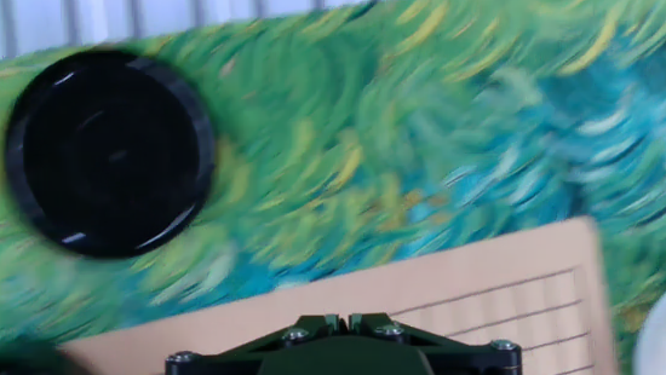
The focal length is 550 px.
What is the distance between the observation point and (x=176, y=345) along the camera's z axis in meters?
0.366

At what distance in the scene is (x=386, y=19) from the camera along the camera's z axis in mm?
378

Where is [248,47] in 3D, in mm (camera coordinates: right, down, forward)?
(-57, -94, 370)

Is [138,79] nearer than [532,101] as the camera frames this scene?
Yes

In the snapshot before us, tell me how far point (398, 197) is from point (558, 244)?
0.122 m

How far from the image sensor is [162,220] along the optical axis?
14.06 inches

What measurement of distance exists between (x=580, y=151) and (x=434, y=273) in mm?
138

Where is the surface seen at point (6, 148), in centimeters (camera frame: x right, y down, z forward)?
(-20.1, -2.4, 34.4)

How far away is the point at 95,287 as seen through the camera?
36.2 cm

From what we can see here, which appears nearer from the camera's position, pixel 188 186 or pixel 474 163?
pixel 188 186

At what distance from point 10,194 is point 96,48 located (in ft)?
0.342

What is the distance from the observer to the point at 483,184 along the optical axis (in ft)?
1.264

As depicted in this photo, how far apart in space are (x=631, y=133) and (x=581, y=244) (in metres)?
0.089

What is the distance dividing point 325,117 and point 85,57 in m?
0.156

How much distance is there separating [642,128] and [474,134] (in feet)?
0.416

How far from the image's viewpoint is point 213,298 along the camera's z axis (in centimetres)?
36.9

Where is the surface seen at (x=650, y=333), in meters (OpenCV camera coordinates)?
(0.224, 0.103, 0.382)

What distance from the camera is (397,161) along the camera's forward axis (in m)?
0.380

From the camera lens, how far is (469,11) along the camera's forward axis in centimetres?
38.3

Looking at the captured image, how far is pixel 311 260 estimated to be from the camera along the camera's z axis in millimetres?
374
